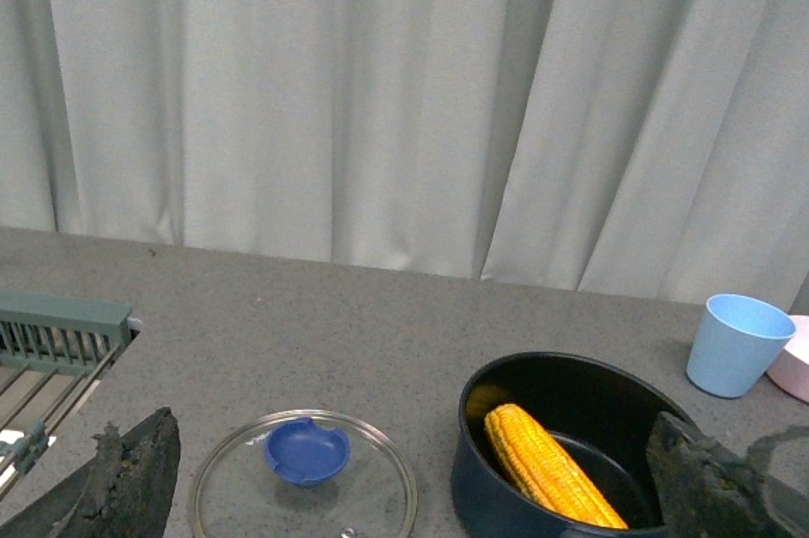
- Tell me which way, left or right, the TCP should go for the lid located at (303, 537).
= left
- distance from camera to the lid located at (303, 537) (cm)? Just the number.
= 39.2
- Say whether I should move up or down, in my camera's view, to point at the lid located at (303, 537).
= down
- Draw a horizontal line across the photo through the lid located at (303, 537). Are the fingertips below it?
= no
